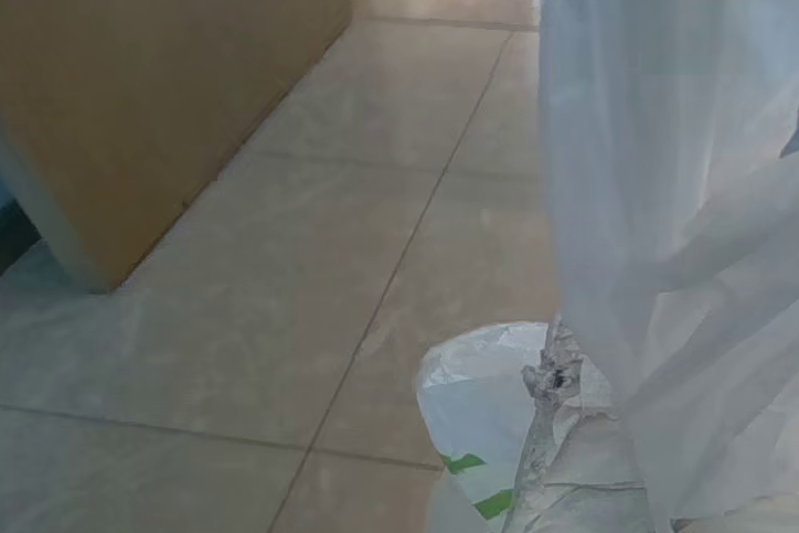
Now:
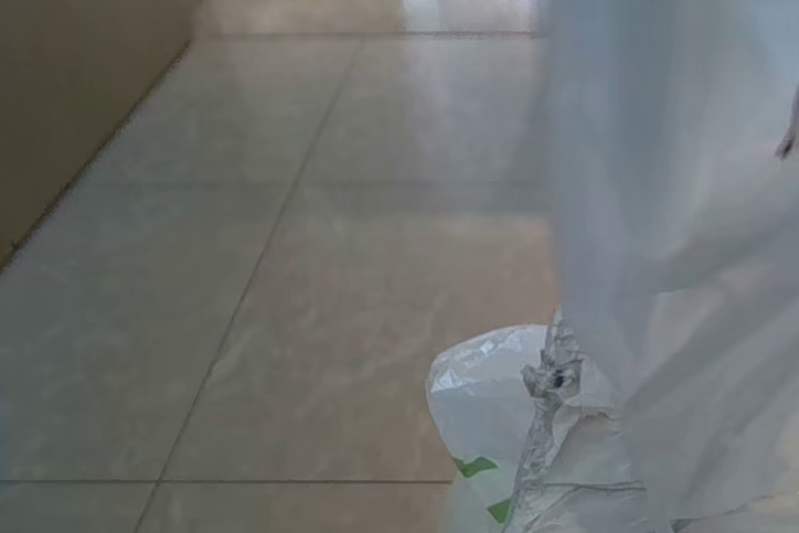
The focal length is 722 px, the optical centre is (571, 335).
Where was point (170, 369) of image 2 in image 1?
[322, 340]
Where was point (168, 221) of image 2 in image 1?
[323, 194]
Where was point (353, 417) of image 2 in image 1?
hidden
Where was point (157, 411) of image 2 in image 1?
[309, 380]
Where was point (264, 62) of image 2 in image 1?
[417, 46]
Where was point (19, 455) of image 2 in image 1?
[182, 406]
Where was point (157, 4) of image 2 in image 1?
out of view
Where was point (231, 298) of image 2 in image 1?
[381, 277]
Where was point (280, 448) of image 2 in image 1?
[425, 432]
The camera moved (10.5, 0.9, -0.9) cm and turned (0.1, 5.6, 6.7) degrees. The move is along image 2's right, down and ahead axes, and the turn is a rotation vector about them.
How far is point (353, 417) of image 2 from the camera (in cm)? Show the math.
Same point in image 1: hidden, so can't triangulate
Depth by eye ~ 91.7 cm
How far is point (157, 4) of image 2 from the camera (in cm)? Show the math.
Same point in image 1: out of view, so can't triangulate
Depth by eye ~ 153.1 cm
